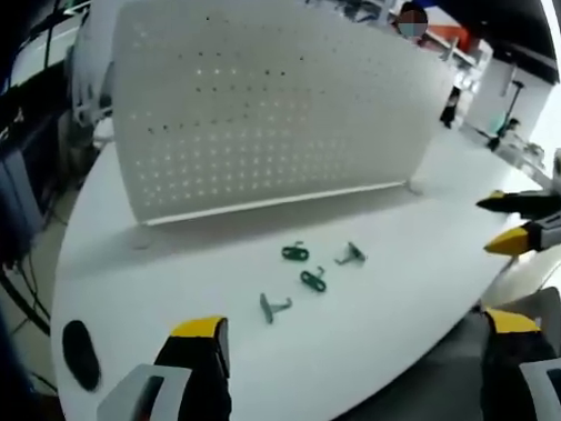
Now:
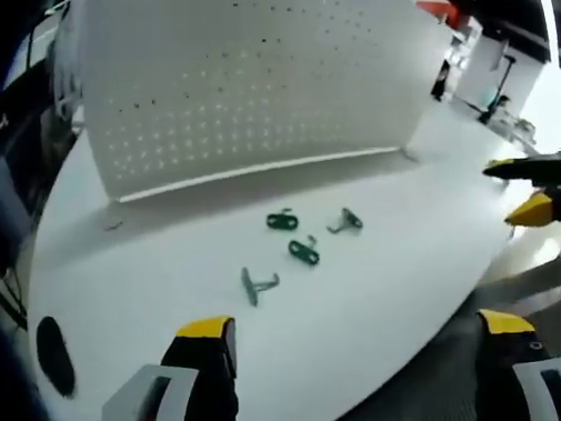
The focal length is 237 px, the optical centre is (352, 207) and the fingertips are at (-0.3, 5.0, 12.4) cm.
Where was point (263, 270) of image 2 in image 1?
[277, 295]
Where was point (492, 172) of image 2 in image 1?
[485, 205]
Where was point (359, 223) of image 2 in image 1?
[362, 256]
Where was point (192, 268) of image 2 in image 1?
[216, 289]
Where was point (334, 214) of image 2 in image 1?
[341, 247]
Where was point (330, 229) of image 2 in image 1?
[337, 261]
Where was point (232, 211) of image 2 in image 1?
[251, 241]
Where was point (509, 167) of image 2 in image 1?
[499, 201]
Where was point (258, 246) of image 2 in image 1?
[273, 274]
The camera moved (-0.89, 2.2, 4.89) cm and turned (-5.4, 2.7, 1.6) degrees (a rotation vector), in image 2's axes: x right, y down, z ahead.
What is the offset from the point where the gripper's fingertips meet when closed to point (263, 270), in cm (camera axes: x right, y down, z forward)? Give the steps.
In image 1: (277, 295)
Lens distortion: small
Corrected for the turn = (277, 295) rotated by (5.4, -2.7, -1.6) degrees = (269, 274)
Parallax in x = 269 - 263 = 6 px, too small to triangulate
Depth by eye ≈ 26.4 cm
Right of the camera ≈ -10.7 cm
Down from the camera ≈ 7.7 cm
From the fingertips = (right, down, depth) - fingertips = (-10.7, 7.7, 26.4) - (-0.3, 5.0, 12.4) = (-10.4, 2.7, 14.0) cm
Would the fingertips close on that exact spot? no
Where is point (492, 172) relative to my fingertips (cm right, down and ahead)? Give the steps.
In image 1: (485, 205)
Lens distortion: too large to triangulate
Depth by eye ≈ 27.3 cm
Right of the camera ≈ 18.7 cm
Down from the camera ≈ -4.6 cm
From the fingertips = (right, down, depth) - fingertips = (18.7, -4.6, 27.3) - (-0.3, 5.0, 12.4) = (19.0, -9.6, 14.9) cm
Would the fingertips close on that exact spot? no
